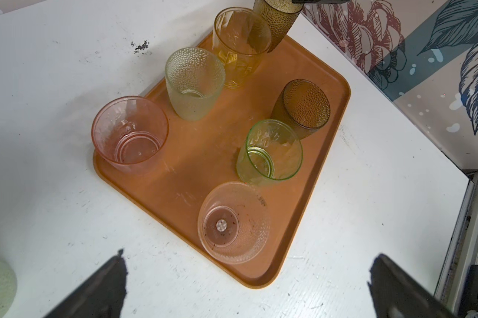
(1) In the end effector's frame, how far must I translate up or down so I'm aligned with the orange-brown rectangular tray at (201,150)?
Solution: Down 102 mm.
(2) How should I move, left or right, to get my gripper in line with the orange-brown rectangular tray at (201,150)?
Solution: Left.
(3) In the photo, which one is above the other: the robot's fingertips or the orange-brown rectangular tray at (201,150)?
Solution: The orange-brown rectangular tray at (201,150).
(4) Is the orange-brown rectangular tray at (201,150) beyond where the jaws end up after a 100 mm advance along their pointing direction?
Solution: Yes.
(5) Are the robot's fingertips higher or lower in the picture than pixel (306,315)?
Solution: Higher.
